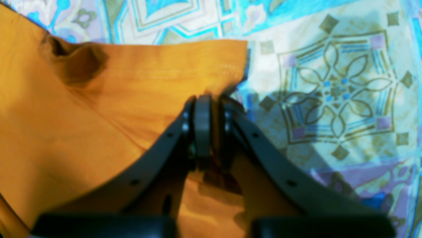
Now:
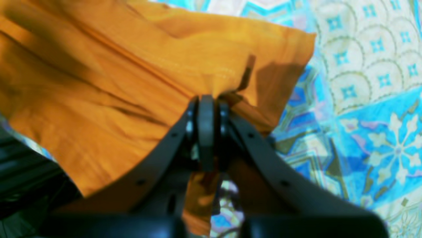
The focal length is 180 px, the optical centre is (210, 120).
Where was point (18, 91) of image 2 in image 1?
out of view
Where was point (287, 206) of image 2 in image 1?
on the gripper
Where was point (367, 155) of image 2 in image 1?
out of view
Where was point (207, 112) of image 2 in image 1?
moved
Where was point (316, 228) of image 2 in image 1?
on the gripper
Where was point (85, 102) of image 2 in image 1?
out of view
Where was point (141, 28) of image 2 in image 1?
out of view
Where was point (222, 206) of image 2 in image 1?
out of view
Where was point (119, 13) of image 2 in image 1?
out of view
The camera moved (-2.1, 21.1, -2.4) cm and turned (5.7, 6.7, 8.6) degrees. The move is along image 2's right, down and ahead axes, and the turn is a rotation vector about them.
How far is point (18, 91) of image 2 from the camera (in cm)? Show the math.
In image 1: out of view, so can't triangulate
Depth ≈ 14.8 cm
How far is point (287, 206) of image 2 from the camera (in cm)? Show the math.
In image 1: it moves with the camera, so can't triangulate
Depth ≈ 5.0 cm
